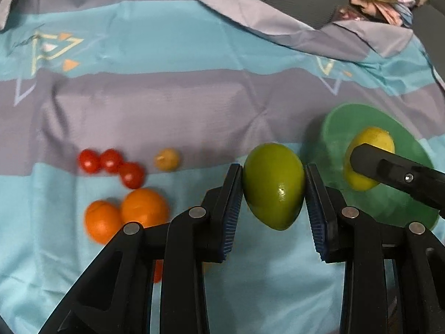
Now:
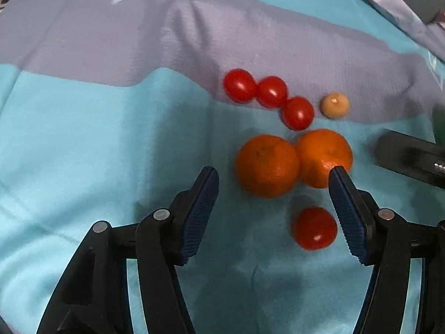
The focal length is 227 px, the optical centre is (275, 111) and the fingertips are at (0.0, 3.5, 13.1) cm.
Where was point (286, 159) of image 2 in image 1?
[104, 218]
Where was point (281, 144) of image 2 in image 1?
[101, 208]
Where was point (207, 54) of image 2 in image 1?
[68, 141]
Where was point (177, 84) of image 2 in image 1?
[47, 173]
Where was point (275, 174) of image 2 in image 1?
[99, 229]
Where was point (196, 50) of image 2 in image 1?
[59, 141]
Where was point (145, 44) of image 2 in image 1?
[32, 141]
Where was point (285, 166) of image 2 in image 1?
[104, 223]
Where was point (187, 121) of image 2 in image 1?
[56, 197]
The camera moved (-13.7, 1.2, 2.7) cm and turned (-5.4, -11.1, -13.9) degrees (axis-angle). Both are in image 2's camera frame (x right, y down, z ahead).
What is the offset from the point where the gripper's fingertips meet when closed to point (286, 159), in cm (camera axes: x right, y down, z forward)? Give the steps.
Same point in image 1: (104, 218)
Lens distortion: too large to triangulate
Estimated depth ≈ 13.9 cm
Right of the camera = (x - centre x) * depth / focal length = (286 - 275) * 13.9 / 227 = 0.7 cm
Down from the camera = (y - centre y) * depth / focal length = (159 - 111) * 13.9 / 227 = 2.9 cm
From the fingertips = (right, down, depth) - fingertips = (0.7, 2.9, 13.9) - (0.0, 3.5, 13.1) = (0.7, -0.6, 0.8) cm
Is that point where the fingertips would close? maybe
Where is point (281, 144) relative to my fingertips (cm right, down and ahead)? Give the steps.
Same point in image 1: (101, 208)
Lens distortion: too large to triangulate
Estimated depth ≈ 14.5 cm
Right of the camera = (x - centre x) * depth / focal length = (281 - 275) * 14.5 / 227 = 0.4 cm
Down from the camera = (y - centre y) * depth / focal length = (144 - 111) * 14.5 / 227 = 2.1 cm
From the fingertips = (right, down, depth) - fingertips = (0.4, 2.1, 14.5) - (0.0, 3.5, 13.1) = (0.4, -1.4, 1.4) cm
Is that point where the fingertips would close? no
